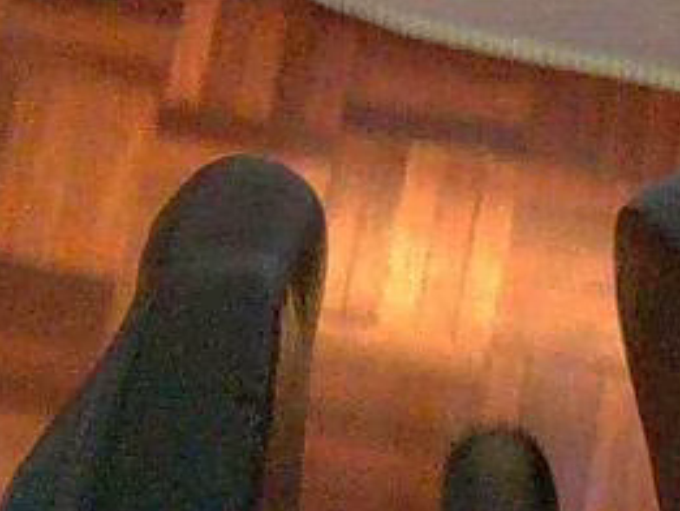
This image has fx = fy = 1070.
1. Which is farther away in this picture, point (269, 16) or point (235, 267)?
Point (269, 16)
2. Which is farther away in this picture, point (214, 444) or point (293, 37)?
Point (293, 37)
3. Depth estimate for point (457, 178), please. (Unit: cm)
68.7 centimetres
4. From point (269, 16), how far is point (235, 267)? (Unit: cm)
65.6 centimetres
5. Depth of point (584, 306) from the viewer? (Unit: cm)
67.0 centimetres
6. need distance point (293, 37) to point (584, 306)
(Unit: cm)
26.2 centimetres
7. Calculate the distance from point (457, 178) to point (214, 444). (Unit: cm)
63.3 centimetres
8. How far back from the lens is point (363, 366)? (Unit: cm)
67.9 centimetres
